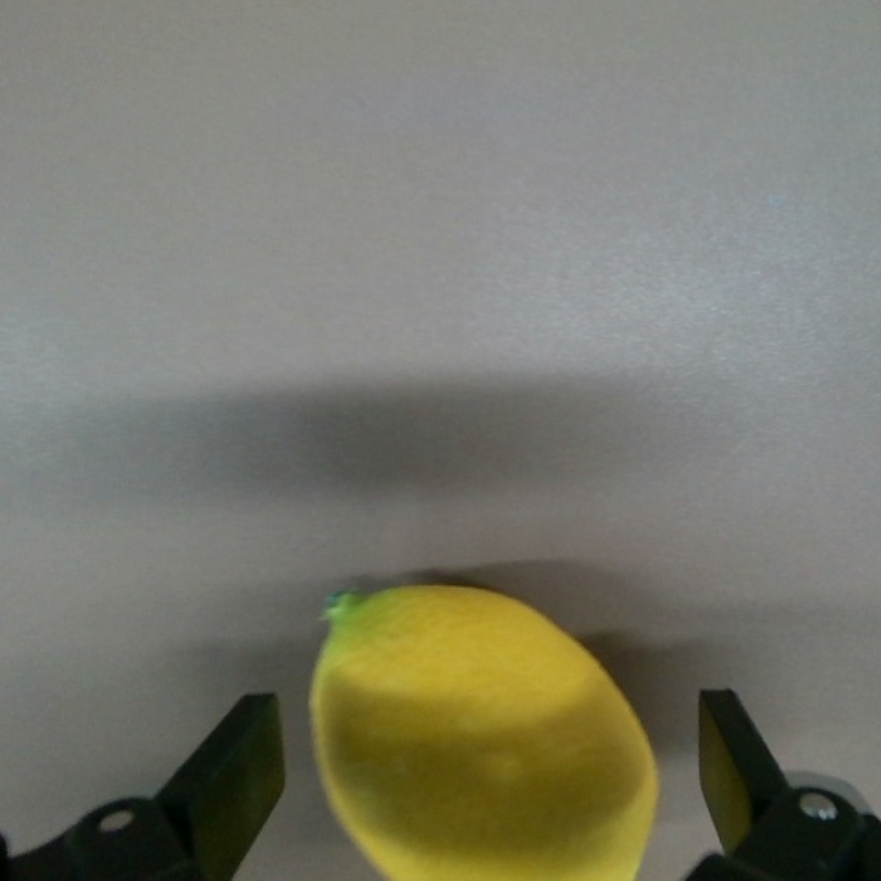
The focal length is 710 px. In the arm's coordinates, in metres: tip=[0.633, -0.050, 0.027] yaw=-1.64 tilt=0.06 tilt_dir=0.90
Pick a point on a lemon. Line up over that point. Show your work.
Lemon: pixel (483, 753)
Spot straight below the gripper: (491, 701)
Error right in the image ≈ 0.001 m
Error up in the image ≈ 0.000 m
Image right, in the arm's axes = (cos(yaw), sin(yaw)) = (cos(-1.64), sin(-1.64)) = (-0.069, -0.998)
Image up, in the arm's axes = (-sin(yaw), cos(yaw)) = (0.998, -0.069)
Move = error right × image right + error up × image up = 0.001 × (-0.069, -0.998) + 0.000 × (0.998, -0.069) = (0.000, -0.001) m
Target = tip + move = (0.633, -0.050) + (0.000, -0.001) = (0.633, -0.051) m
Length of the move = √(0.000² + (-0.001)²) = 0.001 m
Lined up to begin with (within 0.02 m)? 0.001 < 0.02, so yes
